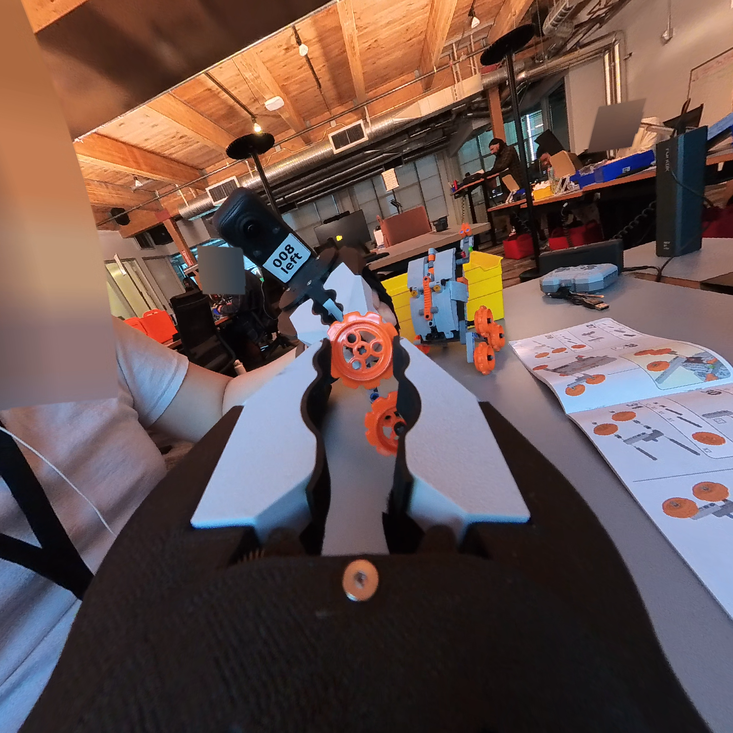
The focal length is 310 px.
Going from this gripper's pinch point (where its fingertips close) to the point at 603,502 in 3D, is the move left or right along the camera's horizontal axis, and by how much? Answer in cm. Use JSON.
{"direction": "right", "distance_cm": 15.0}

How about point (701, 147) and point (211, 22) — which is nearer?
point (701, 147)

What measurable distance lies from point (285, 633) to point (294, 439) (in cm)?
4.3

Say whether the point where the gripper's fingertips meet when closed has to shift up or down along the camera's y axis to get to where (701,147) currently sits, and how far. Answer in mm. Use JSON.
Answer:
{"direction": "up", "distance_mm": 316}

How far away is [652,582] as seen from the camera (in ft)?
0.495

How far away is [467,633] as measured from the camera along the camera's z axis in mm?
44

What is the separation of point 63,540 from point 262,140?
3050 millimetres

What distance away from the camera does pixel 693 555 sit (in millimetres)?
154

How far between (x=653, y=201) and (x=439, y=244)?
1.451m

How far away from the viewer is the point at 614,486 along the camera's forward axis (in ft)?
0.656

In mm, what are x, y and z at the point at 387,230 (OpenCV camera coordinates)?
(191, -1221, 2767)

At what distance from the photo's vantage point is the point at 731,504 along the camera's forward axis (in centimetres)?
16.8

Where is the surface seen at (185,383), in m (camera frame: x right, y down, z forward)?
(-0.241, 0.023, 0.410)

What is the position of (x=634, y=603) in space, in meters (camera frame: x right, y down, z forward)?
(0.044, 0.039, 0.051)

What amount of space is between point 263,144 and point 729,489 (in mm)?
3217

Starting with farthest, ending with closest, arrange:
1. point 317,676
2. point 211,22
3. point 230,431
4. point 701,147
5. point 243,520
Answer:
point 211,22 > point 701,147 > point 230,431 > point 243,520 > point 317,676

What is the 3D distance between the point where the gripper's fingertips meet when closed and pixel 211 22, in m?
3.311

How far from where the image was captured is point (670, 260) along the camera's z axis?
0.512m

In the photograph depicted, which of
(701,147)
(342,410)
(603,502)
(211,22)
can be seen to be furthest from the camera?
(211,22)

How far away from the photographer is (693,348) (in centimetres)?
26.9

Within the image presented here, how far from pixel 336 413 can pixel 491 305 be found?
0.317 meters

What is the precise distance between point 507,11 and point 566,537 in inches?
291.12

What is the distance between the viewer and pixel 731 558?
0.148m

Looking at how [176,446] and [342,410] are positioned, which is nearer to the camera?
[342,410]

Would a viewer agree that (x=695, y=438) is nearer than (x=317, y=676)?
No

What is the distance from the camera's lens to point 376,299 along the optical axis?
241 millimetres

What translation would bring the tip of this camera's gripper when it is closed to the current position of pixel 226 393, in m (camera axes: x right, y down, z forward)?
(-0.200, 0.051, 0.289)
